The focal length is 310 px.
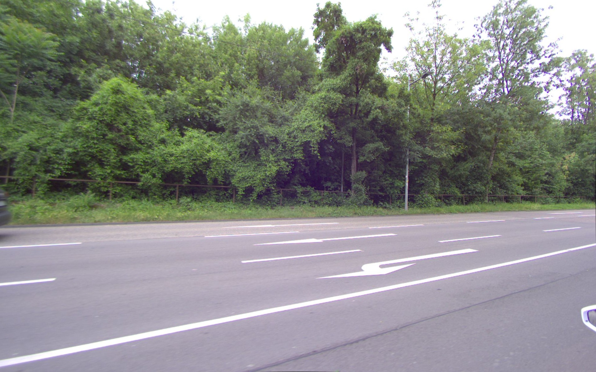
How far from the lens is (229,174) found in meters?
14.7

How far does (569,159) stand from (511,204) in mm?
12865

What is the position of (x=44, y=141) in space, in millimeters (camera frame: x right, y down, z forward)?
(-9681, -1709, 11550)

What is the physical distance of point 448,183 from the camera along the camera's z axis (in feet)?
73.7

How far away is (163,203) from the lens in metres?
12.8

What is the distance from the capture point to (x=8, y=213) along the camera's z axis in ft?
23.6

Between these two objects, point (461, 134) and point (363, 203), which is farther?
point (461, 134)

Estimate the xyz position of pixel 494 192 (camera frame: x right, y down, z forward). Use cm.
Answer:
(1569, 29, 2468)

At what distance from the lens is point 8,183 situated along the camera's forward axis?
7240 millimetres

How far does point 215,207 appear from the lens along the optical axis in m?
13.6

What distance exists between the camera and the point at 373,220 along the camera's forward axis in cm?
1341

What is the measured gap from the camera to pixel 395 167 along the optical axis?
1938 centimetres

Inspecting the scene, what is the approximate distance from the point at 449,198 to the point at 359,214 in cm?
1038

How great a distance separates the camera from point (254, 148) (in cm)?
1607

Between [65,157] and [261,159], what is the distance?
25.5 ft

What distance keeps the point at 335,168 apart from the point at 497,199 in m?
15.6

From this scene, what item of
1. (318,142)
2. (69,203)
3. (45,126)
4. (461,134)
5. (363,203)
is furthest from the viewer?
(461,134)

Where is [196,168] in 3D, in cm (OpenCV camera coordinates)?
(-477, -89, 1401)

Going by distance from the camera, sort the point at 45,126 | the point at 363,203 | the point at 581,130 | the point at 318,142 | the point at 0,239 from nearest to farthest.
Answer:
1. the point at 0,239
2. the point at 45,126
3. the point at 363,203
4. the point at 318,142
5. the point at 581,130

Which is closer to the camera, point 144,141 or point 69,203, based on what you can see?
point 69,203

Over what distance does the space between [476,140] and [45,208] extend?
1044 inches

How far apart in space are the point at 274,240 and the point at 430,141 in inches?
604
